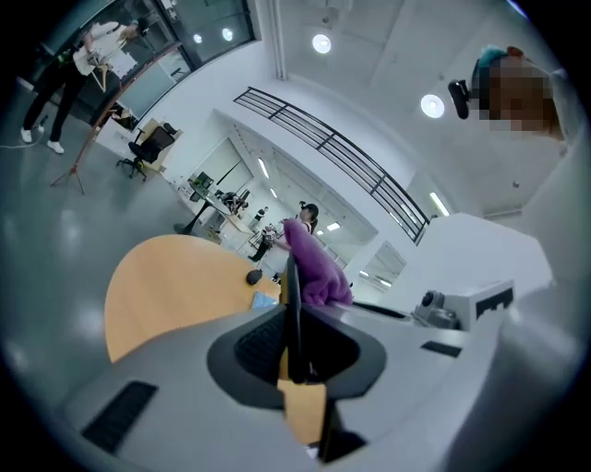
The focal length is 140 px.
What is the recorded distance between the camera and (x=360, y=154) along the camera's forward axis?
2770 millimetres

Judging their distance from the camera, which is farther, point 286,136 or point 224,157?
point 224,157

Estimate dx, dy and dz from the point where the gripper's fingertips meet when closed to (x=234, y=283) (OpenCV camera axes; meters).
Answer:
(-0.288, 0.177, 0.503)

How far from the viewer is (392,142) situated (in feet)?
9.33

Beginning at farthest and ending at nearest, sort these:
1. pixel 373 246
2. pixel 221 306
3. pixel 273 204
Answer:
pixel 273 204 → pixel 373 246 → pixel 221 306

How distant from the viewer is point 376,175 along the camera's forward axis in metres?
2.69

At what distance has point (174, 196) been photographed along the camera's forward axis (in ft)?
9.39

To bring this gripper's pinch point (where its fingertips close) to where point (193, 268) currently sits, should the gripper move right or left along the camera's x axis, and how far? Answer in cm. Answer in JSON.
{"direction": "left", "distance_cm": 39.6}

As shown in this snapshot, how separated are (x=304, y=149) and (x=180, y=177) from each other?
3.91 metres

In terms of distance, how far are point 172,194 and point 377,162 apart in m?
5.08

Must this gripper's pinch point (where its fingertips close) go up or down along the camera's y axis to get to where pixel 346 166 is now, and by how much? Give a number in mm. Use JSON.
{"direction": "up", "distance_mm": 1570}

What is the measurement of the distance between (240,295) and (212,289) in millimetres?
140

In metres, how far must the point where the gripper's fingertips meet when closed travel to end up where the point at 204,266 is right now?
0.58

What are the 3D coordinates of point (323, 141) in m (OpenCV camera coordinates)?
(0.693, -2.136, 2.778)

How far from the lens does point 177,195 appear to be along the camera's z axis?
308.8cm

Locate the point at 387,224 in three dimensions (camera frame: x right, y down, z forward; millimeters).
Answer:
(1876, -212, 2462)

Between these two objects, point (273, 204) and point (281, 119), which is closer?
point (281, 119)

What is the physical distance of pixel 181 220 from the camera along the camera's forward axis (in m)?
2.21

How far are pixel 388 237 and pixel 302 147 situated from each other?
2.52 m

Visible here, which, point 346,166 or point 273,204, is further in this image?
point 273,204

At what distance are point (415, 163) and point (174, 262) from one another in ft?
15.99

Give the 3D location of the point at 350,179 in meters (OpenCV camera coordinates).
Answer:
(1.129, -1.105, 2.524)

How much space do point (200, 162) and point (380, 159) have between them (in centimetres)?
535.1

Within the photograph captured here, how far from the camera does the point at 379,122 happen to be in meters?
2.68

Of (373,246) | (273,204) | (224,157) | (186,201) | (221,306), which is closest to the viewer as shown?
(221,306)

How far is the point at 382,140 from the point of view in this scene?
9.321 feet

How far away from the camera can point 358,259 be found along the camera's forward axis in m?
2.45
